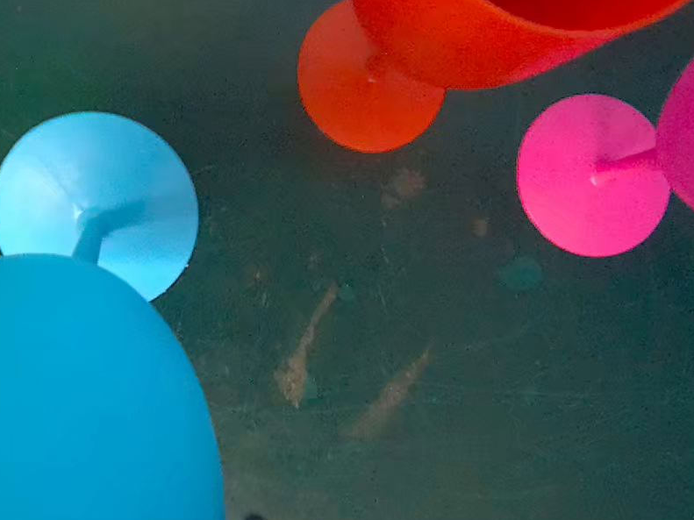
The camera's distance to the spot at (x=283, y=274) comes out to 29 cm.
Between the spot at (x=42, y=117) and the spot at (x=611, y=288), the object deeper in the scene is the spot at (x=611, y=288).
The camera sees the spot at (x=498, y=371) at a depth of 31 cm.
Along the camera's viewing axis, the spot at (x=423, y=302) is 30 cm out.
By my estimate, the spot at (x=233, y=505) is 28 cm from the camera.
